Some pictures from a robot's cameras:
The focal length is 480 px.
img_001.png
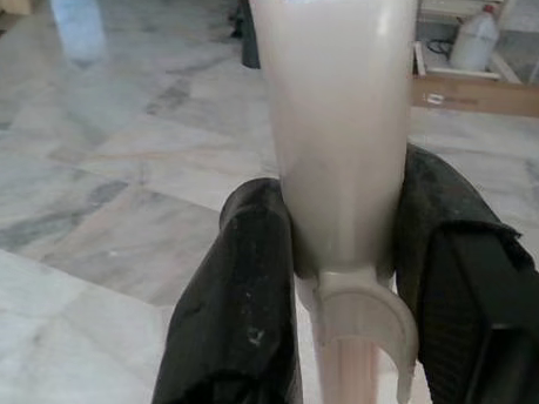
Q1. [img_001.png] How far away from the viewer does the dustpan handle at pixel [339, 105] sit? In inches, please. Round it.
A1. Around 3 inches

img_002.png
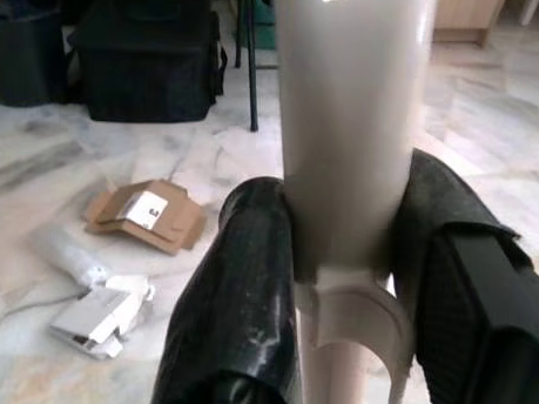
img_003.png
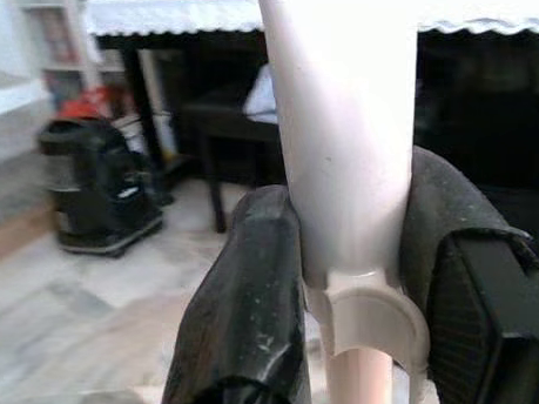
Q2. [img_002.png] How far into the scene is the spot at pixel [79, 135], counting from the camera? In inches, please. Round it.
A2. Around 53 inches

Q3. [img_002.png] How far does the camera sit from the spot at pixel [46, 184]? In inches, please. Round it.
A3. Around 47 inches

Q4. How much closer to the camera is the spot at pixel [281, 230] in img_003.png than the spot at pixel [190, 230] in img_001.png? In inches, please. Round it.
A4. 41 inches

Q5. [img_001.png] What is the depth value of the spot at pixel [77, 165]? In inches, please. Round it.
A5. Around 50 inches

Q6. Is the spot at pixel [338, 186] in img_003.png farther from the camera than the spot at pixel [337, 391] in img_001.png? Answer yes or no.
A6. No

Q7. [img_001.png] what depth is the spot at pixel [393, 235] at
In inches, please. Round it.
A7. Around 3 inches

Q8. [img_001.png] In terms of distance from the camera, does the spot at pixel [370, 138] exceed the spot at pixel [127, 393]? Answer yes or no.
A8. No

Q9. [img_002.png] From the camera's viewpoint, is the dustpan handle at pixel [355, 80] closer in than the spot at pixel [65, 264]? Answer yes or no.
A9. Yes

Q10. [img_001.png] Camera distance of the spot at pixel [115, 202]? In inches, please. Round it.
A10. Around 46 inches

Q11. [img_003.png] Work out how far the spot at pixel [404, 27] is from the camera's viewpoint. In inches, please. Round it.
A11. Around 3 inches

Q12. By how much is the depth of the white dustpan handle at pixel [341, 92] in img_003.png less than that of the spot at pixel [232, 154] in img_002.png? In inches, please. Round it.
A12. 50 inches

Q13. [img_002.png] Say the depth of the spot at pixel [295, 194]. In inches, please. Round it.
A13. Around 3 inches

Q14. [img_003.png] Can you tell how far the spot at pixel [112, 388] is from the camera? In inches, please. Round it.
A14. Around 42 inches

